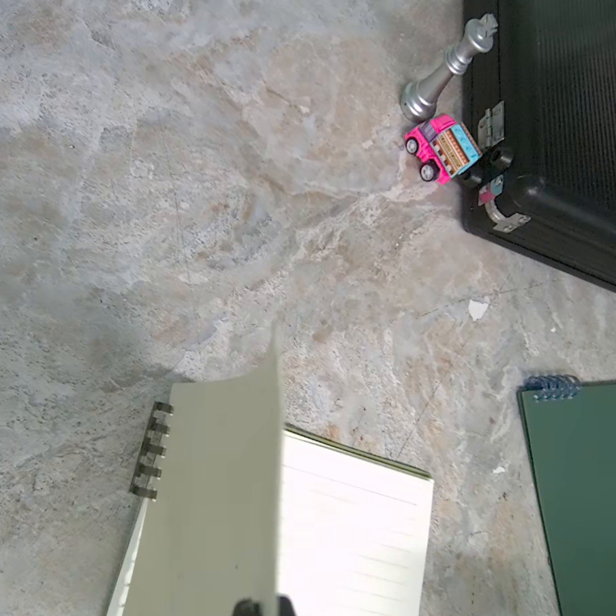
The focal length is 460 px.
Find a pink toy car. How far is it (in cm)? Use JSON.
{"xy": [441, 143], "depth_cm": 33.5}
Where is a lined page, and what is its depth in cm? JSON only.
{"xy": [355, 509], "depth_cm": 28.0}
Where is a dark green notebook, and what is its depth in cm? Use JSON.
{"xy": [605, 435], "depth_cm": 36.8}
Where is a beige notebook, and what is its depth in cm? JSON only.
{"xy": [300, 529], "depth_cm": 26.5}
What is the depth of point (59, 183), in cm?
26.0
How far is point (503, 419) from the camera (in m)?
0.339
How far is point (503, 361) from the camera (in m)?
0.350
